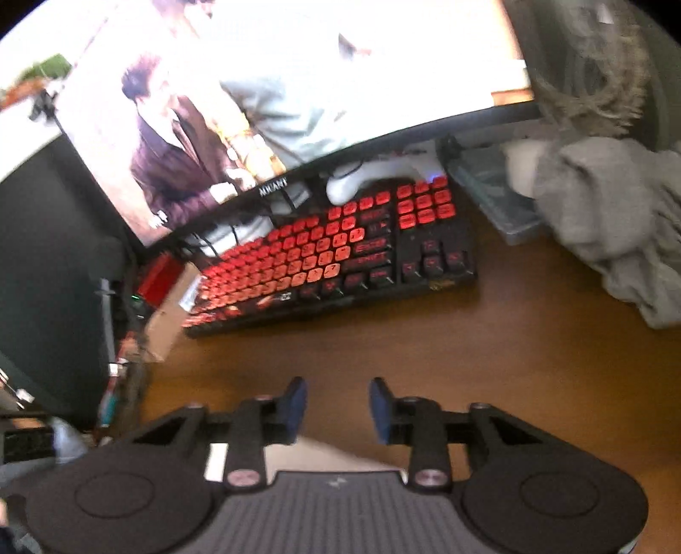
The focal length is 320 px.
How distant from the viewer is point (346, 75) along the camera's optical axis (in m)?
0.256

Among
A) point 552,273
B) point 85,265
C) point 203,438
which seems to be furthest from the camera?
point 85,265

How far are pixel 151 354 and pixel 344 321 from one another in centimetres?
30.5

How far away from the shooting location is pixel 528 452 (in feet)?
0.179

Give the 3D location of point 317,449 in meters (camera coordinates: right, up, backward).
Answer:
(-0.015, -0.115, -0.191)

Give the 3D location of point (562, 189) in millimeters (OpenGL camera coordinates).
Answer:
(152, 65, -175)

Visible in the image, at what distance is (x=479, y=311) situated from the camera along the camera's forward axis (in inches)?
8.45

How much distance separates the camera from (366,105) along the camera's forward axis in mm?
273

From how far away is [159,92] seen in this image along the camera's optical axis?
0.931ft

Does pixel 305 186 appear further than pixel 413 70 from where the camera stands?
Yes

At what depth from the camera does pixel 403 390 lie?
198 millimetres

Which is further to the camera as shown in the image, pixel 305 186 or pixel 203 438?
pixel 305 186

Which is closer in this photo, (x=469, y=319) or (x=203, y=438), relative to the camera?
(x=203, y=438)

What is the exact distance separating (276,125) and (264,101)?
0.099ft

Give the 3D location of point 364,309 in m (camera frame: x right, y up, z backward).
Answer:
(0.021, -0.027, -0.270)

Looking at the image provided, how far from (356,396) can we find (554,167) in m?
0.219

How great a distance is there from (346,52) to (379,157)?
154mm

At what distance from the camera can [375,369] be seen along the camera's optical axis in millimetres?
221

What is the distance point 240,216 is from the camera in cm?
43.1

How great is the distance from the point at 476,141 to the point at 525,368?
0.270 metres

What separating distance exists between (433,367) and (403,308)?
0.205 feet

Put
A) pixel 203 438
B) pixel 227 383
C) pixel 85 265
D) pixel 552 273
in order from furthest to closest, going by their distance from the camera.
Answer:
pixel 85 265
pixel 227 383
pixel 552 273
pixel 203 438

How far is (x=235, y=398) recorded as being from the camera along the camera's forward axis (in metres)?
0.261
